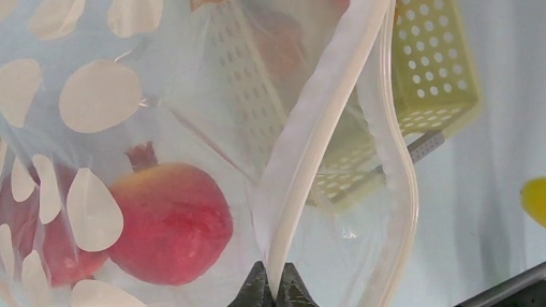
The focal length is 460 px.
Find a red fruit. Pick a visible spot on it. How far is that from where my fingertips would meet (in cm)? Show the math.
Where the fingertips would meet: at (276, 271), depth ~ 14.9 cm
Red fruit: at (178, 222), depth ~ 26.4 cm
Forward = object depth - fingertip depth = 26.4 - 14.9 = 11.5 cm
Right of the fingertips ~ -5.7 cm
Down from the fingertips ~ -1.3 cm
Total distance = sqrt(forward**2 + right**2 + down**2) = sqrt(11.5**2 + (-5.7)**2 + (-1.3)**2) = 12.9 cm
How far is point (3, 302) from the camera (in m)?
0.30
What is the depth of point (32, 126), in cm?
29.6
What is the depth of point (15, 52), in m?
0.29
